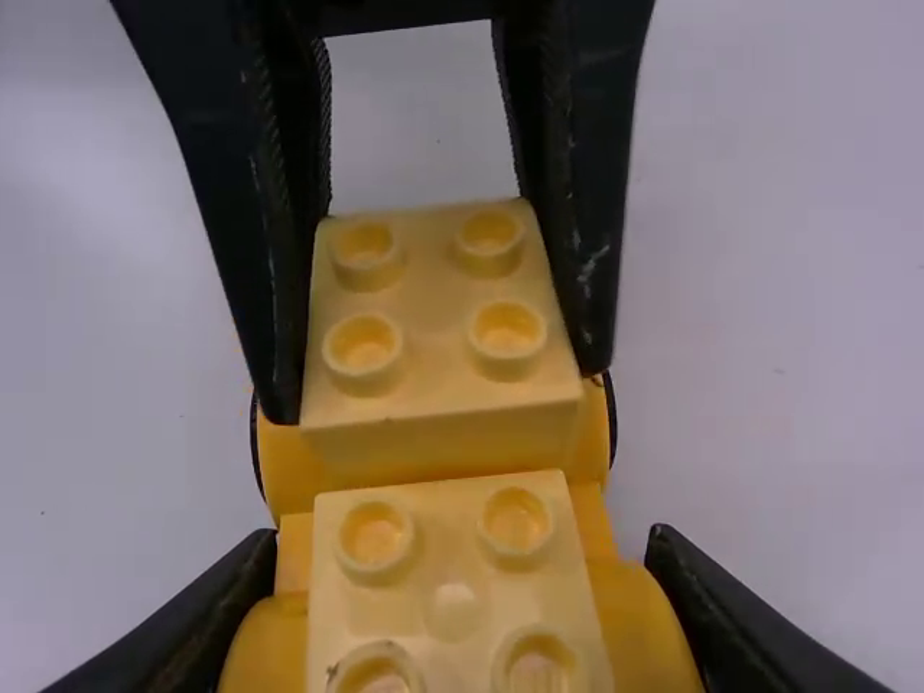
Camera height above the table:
11 centimeters
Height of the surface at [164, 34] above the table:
8 centimeters
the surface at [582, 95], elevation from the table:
7 centimeters
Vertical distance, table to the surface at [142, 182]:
0 centimeters
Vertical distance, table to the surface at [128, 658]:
4 centimeters
